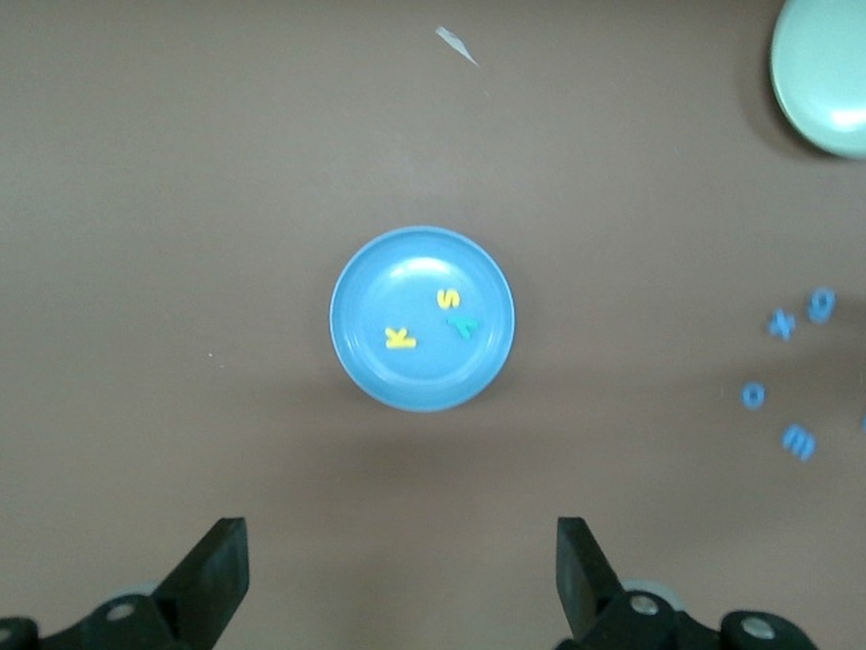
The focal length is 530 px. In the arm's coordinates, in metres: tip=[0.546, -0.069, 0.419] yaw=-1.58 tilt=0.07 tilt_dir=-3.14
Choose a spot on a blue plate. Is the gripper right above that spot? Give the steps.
Blue plate: at (422, 305)
Going straight down, the gripper lands at: (427, 325)
Error right in the image ≈ -0.004 m
Error up in the image ≈ 0.022 m
Image right, in the arm's axes = (cos(yaw), sin(yaw)) = (cos(-1.58), sin(-1.58)) = (-0.009, -1.000)
Image up, in the arm's axes = (-sin(yaw), cos(yaw)) = (1.000, -0.009)
Move = error right * image right + error up * image up = -0.004 * (-0.009, -1.000) + 0.022 * (1.000, -0.009) = (0.022, 0.004) m
Target = tip + move = (0.546, -0.069) + (0.022, 0.004) = (0.568, -0.065) m
Length of the move = sqrt(0.022^2 + 0.004^2) = 0.022 m
Lined up (within 0.02 m)? 0.022 >= 0.02, so no
